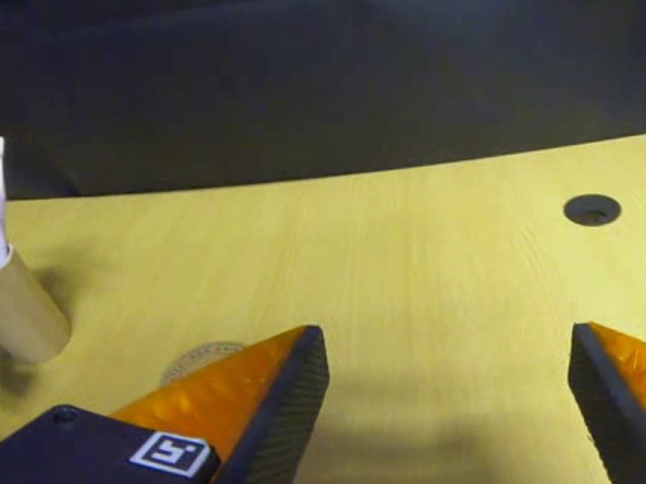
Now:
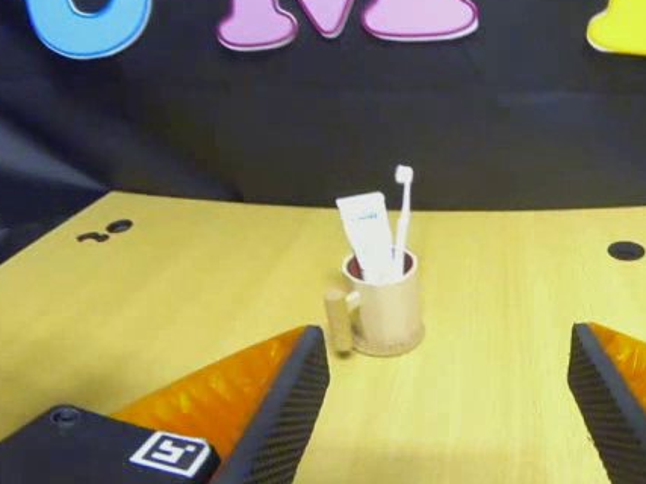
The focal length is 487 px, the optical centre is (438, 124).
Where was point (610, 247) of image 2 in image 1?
[566, 206]
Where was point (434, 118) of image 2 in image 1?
[278, 42]
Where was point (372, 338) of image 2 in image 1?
hidden
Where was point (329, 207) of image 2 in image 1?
[172, 193]
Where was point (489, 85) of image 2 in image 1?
out of view
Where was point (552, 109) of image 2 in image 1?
[448, 7]
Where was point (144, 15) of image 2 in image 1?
out of view
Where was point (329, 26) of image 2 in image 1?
out of view
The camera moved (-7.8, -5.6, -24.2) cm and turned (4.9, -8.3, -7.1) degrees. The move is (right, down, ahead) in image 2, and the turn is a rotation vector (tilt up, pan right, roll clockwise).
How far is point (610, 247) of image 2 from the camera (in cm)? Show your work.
Match in image 1: (566, 206)
Lens distortion: too large to triangulate
Depth by eye ~ 66.1 cm
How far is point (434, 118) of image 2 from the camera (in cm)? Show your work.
Match in image 1: (278, 42)
Lens distortion: too large to triangulate
Depth by eye ~ 70.3 cm
